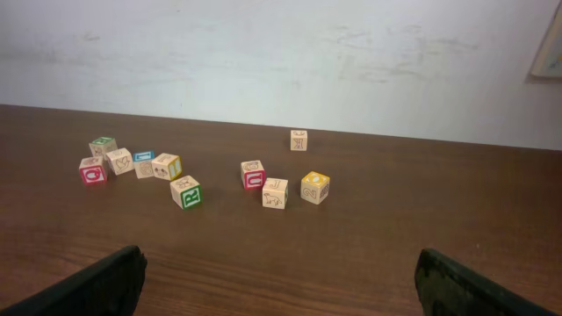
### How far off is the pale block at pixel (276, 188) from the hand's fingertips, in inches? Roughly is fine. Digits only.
11

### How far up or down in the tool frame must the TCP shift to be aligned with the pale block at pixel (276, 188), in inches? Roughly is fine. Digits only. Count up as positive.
-5

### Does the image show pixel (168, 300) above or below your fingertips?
below

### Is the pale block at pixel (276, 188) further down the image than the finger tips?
no

